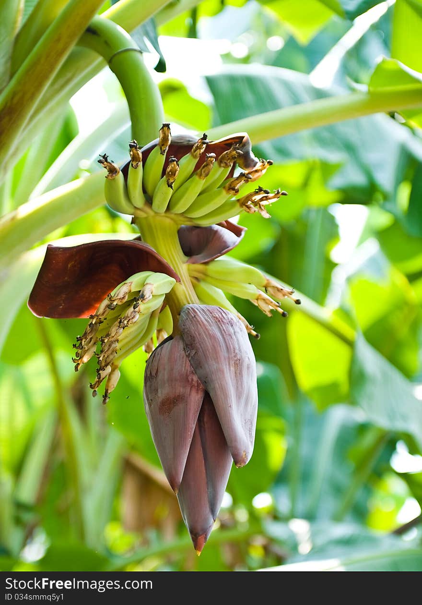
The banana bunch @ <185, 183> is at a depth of 98cm.
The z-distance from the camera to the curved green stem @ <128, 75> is 99cm.
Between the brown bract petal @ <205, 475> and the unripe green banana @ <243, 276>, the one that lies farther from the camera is the unripe green banana.
